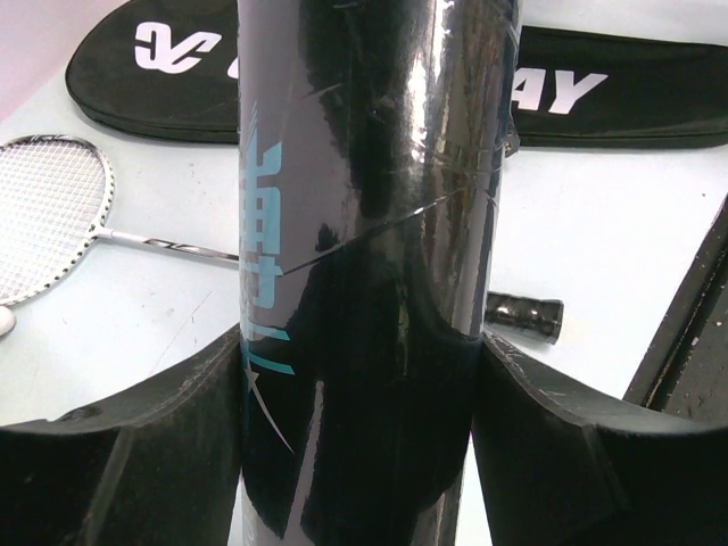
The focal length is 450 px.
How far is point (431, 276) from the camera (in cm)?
9.6
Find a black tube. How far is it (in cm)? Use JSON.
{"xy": [375, 105], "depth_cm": 8.8}
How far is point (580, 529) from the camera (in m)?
0.073
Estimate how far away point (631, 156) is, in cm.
36.7
